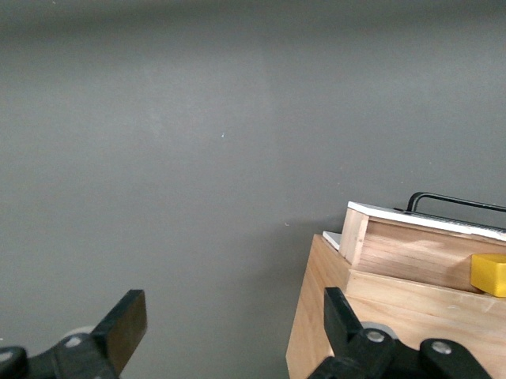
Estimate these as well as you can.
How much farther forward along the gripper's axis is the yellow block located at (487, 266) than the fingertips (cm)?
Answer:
Approximately 26.5 centimetres.
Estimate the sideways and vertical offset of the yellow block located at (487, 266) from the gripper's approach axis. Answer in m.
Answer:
Shift 0.341 metres to the right and 0.066 metres down.
